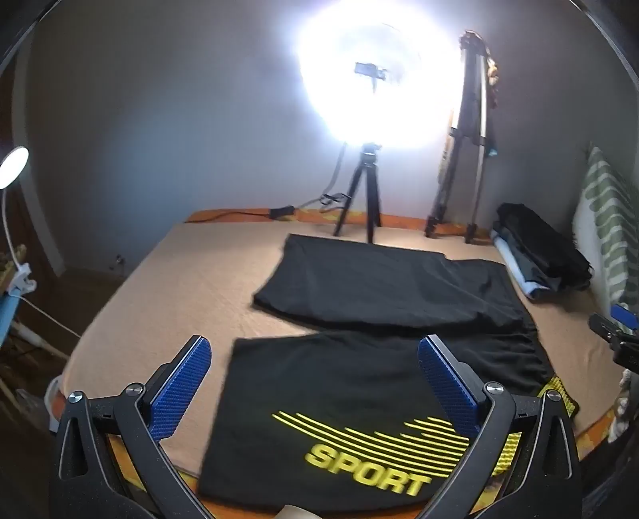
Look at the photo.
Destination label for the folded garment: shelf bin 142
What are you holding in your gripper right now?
My gripper is open and doesn't appear to be holding anything.
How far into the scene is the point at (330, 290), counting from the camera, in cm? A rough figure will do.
37
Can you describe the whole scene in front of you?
A black garment with yellow stripes and lettering is spread out on a tan surface with orange edging. Behind it are a bright light, a tripod stand and a second, folded tripod against a plain wall. A pile of dark folded cloth and a green and white patterned cushion are on the right.
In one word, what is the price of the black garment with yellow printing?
I can't tell; a photo doesn't show what it cost.
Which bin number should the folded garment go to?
Shelf bin 142.
